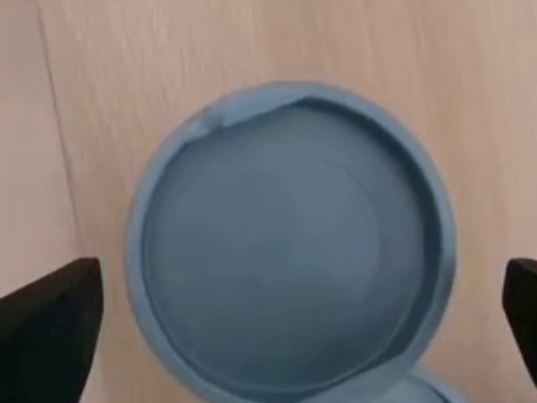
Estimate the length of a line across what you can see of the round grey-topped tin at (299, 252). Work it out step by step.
Physical size ≈ 6.5 cm
Opposite edges: (127, 252), (453, 252)
Size in pixels = 453 − 127 = 326 px
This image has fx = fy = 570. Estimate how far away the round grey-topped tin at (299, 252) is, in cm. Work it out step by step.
Depth = focal length × physical size ÷ size in pixels = 570 × 6.5 ÷ 326 = 11.4 cm
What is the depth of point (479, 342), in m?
0.204
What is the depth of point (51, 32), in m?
0.190
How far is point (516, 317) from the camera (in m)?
0.104
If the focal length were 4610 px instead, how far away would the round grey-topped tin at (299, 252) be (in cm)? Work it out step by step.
Depth = focal length × physical size ÷ size in pixels = 4610 × 6.5 ÷ 326 = 91.9 cm
